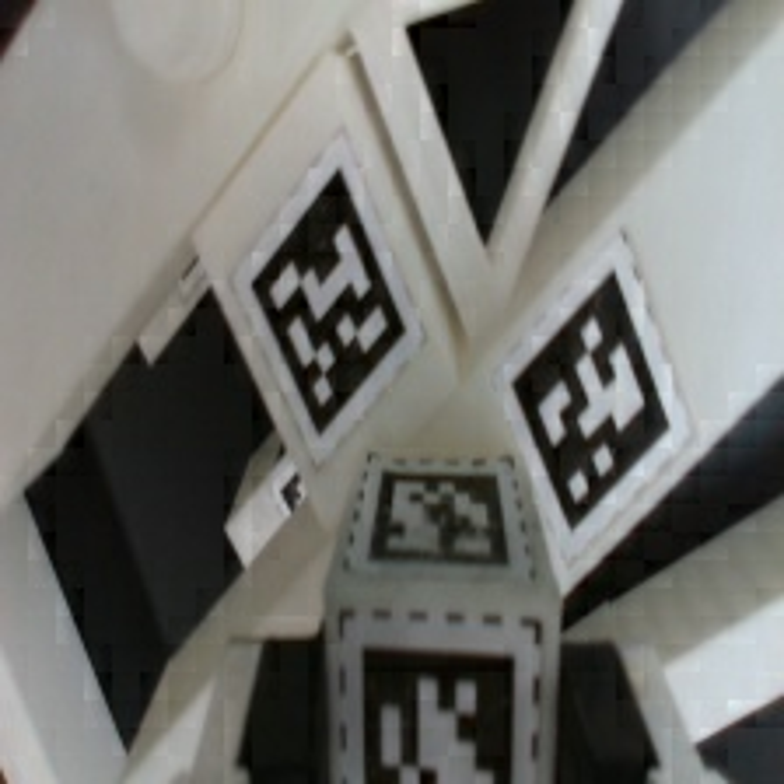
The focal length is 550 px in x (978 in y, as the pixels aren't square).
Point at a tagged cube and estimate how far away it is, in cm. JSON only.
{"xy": [442, 600], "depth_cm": 6.8}
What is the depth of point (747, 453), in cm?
19.4
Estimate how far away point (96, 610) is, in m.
0.238
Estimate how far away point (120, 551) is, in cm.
23.2
